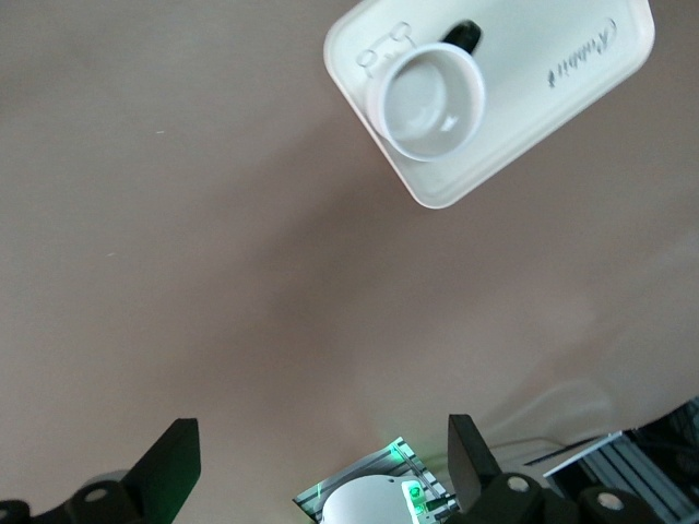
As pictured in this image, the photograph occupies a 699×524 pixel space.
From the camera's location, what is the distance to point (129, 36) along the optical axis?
0.375m

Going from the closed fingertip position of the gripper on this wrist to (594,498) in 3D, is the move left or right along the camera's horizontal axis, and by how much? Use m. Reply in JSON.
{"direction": "right", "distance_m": 0.066}

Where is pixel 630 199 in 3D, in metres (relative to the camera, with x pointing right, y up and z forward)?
(0.352, 0.086, 0.533)

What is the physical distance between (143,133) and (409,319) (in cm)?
36.7

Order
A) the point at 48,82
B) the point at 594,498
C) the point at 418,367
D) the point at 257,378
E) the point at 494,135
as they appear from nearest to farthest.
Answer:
the point at 594,498 < the point at 48,82 < the point at 494,135 < the point at 257,378 < the point at 418,367

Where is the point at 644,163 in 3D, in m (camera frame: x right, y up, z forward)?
(0.359, 0.128, 0.515)

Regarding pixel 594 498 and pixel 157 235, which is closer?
pixel 594 498

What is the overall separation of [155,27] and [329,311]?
0.341 m

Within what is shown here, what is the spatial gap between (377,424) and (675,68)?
575mm

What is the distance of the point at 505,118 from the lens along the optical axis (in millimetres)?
462

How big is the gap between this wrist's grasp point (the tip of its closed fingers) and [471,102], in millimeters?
330

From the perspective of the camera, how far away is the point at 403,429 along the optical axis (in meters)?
0.625

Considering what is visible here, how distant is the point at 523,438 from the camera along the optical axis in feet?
2.232

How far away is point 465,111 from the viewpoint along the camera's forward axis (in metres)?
0.400

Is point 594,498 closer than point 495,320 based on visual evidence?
Yes

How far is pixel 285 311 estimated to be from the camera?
1.683 ft

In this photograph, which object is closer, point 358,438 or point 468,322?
point 468,322

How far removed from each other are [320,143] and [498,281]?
11.30 inches

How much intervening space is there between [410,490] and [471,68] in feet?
1.966

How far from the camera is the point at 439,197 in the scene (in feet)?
1.588

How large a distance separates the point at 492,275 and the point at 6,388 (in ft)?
1.969

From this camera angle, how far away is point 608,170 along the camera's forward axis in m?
0.511

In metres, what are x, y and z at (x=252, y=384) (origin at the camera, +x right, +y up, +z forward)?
(-0.130, -0.153, 0.547)

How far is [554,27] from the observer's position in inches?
17.02

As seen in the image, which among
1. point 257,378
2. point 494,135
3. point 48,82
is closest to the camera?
point 48,82

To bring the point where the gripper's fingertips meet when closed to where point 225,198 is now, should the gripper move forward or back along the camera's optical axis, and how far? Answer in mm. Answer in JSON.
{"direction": "forward", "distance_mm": 282}

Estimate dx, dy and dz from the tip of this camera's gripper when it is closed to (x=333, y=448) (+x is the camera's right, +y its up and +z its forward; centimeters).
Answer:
(-1.8, -20.3, 45.2)
